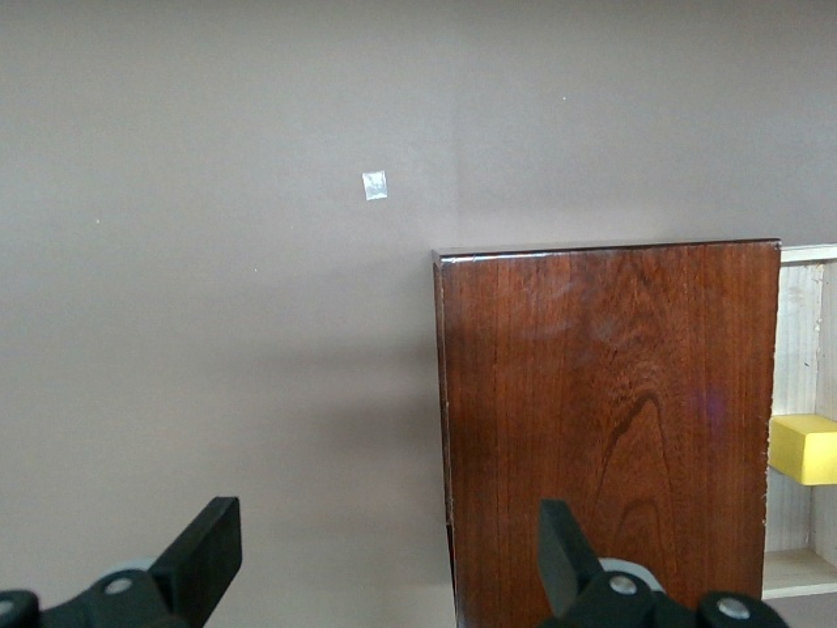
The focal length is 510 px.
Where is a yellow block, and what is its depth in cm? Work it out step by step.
Position in the image: (803, 438)
Opposite edges: (802, 415), (802, 483)
Size in pixels = 483 - 415 = 68 px
Physical size ≈ 6.5 cm
Depth = focal length · physical size / size in pixels = 510 · 6.5 / 68 = 48.8 cm
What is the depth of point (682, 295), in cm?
38.0
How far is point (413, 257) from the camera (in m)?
0.578
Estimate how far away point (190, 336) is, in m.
0.585
